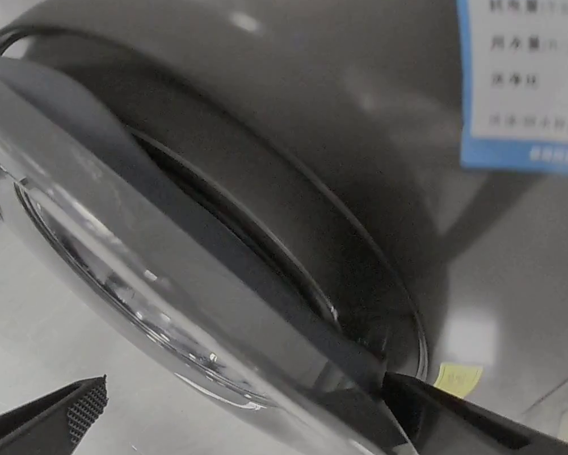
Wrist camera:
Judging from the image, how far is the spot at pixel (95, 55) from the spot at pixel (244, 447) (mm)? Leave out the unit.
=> 681
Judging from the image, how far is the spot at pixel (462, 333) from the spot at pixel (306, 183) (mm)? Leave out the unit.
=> 79
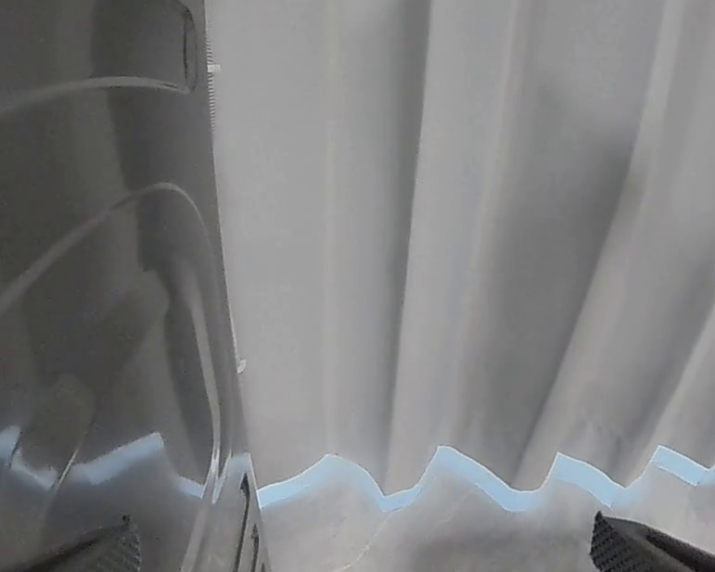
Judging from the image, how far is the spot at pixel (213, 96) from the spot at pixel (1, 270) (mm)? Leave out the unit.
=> 362
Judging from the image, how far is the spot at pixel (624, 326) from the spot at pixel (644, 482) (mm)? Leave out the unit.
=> 353
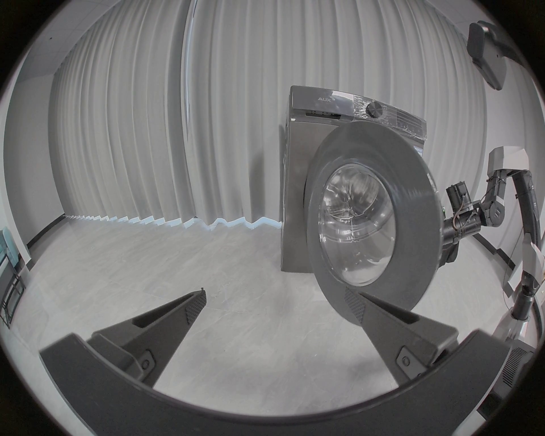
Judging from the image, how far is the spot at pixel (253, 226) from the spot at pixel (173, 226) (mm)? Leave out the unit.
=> 733
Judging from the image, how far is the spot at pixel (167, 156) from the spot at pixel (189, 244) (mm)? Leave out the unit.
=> 699
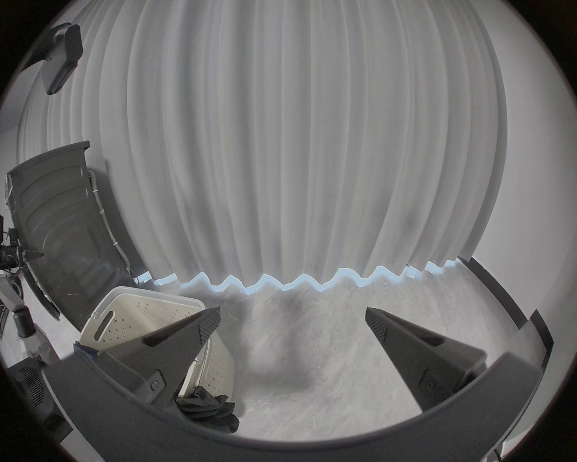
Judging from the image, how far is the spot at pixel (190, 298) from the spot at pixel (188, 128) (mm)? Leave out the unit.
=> 557
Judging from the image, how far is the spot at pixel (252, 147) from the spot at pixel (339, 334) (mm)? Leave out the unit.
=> 805
